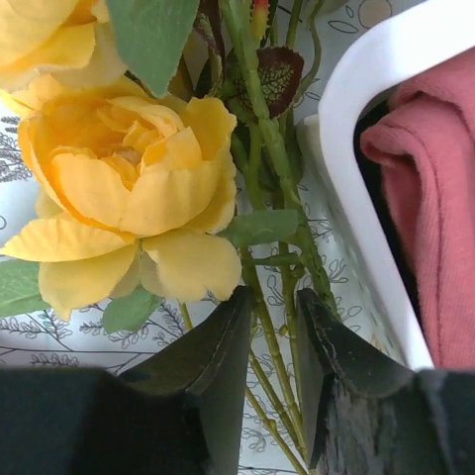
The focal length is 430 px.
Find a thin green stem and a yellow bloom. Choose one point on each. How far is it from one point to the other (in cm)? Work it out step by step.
Thin green stem: pixel (269, 423), depth: about 19.1 cm
Yellow bloom: pixel (130, 160), depth: about 10.0 cm
Gap in the image plane: about 10.5 cm
Depth gap = 19.1 - 10.0 = 9.1 cm
Distance = sqrt(gap in the image plane^2 + depth gap^2) = sqrt(10.5^2 + 9.1^2) = 13.9 cm
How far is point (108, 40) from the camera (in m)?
0.087
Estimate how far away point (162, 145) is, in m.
0.094
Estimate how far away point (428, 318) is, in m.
0.096
